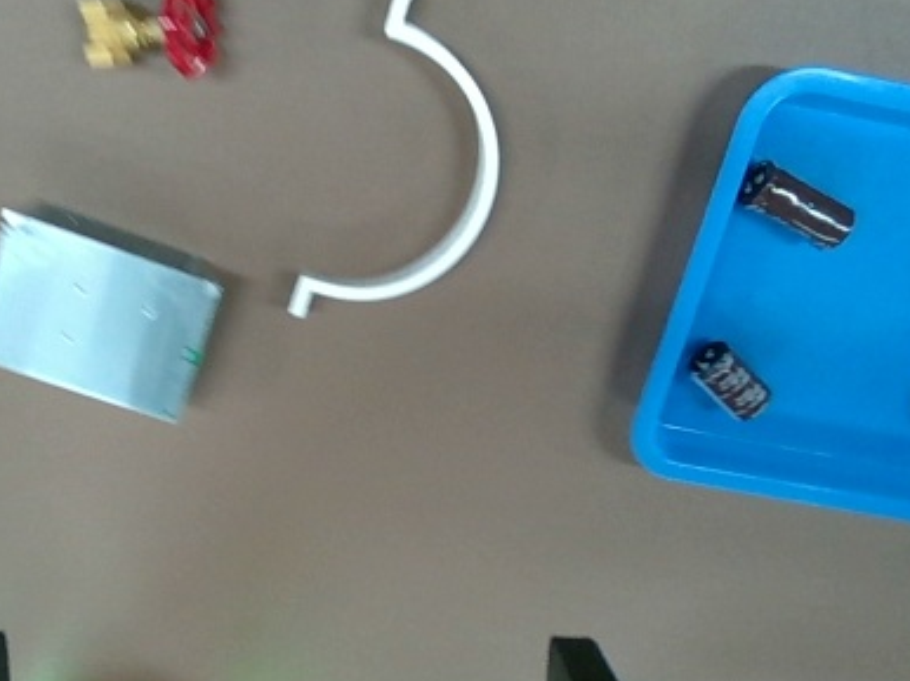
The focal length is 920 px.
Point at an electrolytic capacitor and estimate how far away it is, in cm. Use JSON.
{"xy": [776, 194], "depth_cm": 52.2}
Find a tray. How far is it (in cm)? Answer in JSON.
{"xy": [842, 328], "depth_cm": 58.2}
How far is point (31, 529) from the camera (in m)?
0.651
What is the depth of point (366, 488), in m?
0.633
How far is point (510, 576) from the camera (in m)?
0.659
